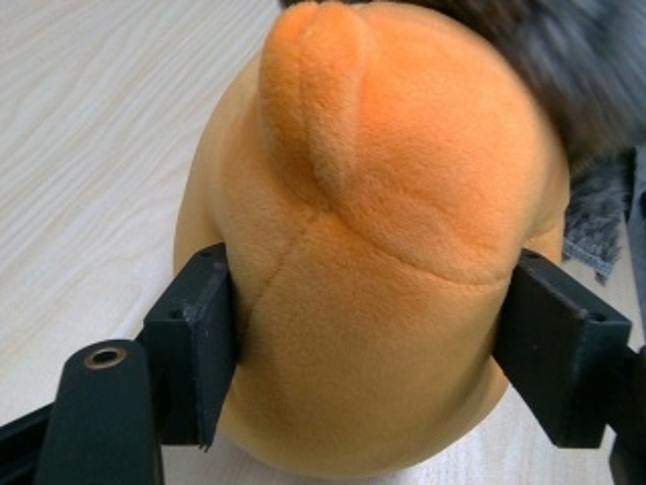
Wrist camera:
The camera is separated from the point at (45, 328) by eighteen centimetres.
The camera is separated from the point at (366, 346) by eight centimetres.
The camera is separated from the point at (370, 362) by eight centimetres.
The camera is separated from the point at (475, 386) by nine centimetres.
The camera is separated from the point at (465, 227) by seven centimetres.
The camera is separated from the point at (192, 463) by sixteen centimetres.
